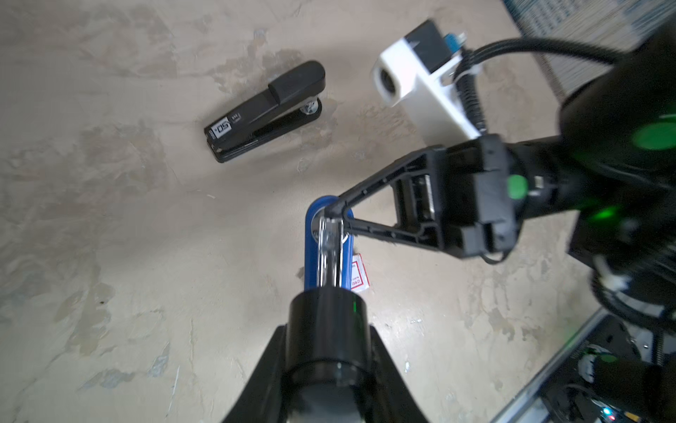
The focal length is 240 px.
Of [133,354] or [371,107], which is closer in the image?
[133,354]

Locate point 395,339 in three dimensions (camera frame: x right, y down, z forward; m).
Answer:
(0.086, 0.154, 0.287)

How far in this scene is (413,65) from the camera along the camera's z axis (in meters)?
0.16

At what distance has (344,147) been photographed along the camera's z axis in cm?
32.5

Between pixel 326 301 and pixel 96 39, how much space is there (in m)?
0.39

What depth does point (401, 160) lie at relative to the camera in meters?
0.16

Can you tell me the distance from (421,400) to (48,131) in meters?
0.50

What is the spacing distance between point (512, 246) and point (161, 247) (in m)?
0.30

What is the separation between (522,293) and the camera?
0.35 meters

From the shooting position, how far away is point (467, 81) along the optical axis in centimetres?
16.4

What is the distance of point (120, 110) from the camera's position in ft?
0.87

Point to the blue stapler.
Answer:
[312, 256]

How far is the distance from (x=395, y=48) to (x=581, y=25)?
571 mm

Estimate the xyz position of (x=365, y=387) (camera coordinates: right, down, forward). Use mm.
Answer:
(12, 47, 65)

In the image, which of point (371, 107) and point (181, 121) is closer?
point (181, 121)

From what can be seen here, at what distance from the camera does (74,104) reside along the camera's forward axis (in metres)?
0.26

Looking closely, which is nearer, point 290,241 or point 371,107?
point 290,241

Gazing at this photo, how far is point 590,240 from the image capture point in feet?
0.55
